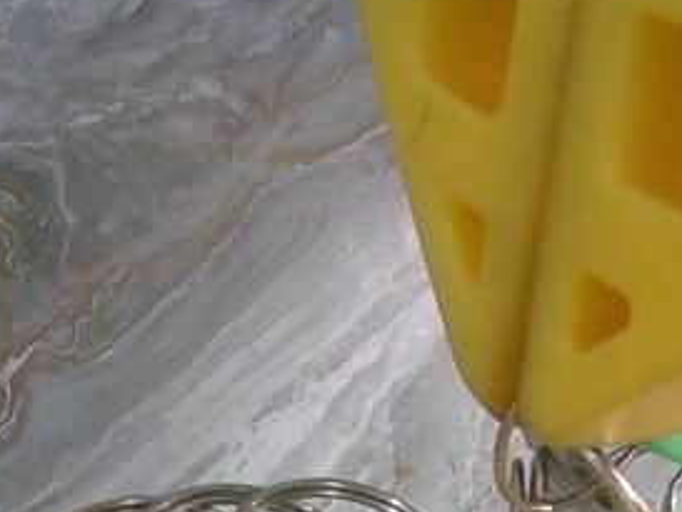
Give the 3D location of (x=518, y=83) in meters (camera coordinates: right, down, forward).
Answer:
(0.011, -0.011, 0.061)

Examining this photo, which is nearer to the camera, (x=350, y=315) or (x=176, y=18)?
(x=350, y=315)

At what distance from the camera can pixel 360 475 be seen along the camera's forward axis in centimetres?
22.0

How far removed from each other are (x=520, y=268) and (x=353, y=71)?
0.208 meters

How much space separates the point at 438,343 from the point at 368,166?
51 millimetres

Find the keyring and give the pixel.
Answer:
(543, 480)

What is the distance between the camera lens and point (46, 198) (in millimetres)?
254

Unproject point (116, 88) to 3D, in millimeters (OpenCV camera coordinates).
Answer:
(-57, -43, 268)

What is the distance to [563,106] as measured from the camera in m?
0.059

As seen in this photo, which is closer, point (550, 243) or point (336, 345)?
point (550, 243)

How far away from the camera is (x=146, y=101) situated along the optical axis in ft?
0.871

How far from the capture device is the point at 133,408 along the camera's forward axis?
23.0 centimetres

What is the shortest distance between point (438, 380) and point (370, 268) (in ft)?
0.108

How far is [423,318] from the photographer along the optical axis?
23.5 centimetres

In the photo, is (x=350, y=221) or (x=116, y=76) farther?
(x=116, y=76)

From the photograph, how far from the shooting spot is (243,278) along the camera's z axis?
24.2 centimetres

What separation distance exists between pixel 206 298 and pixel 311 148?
4.8cm

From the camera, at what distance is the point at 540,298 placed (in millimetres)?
64
